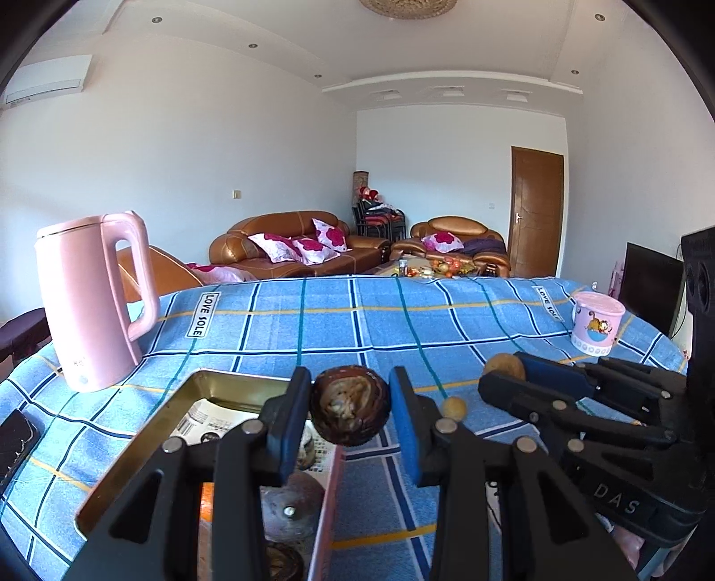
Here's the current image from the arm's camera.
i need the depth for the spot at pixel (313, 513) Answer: 11.7 cm.
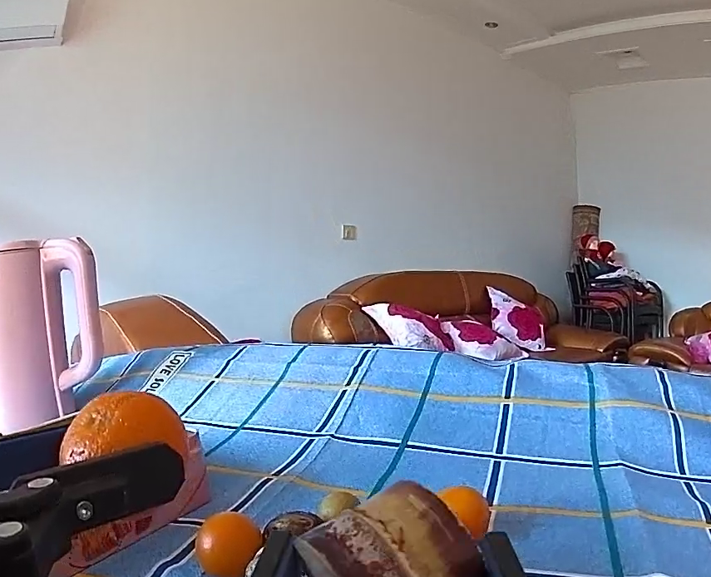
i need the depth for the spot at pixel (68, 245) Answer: 50.6 cm.
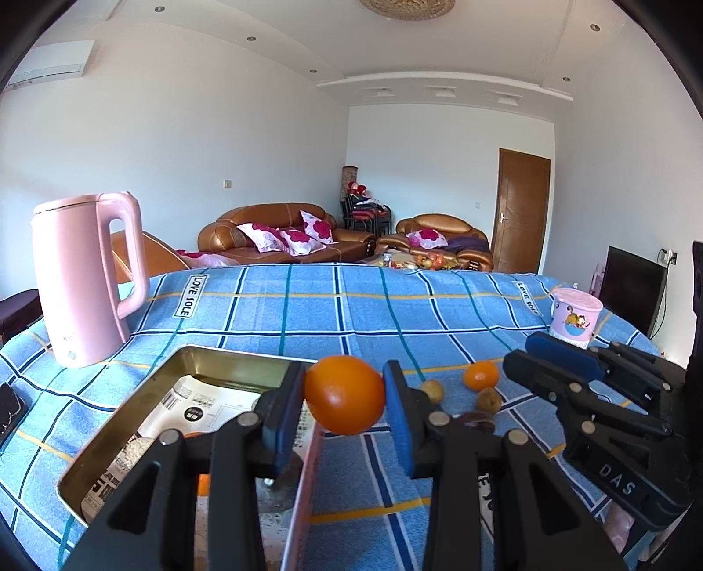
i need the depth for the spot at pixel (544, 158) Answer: 288.3 cm.
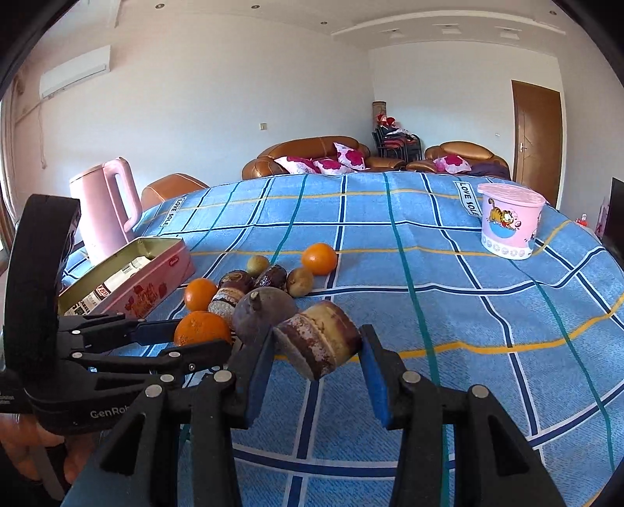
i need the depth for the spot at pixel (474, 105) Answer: 249.8 cm.
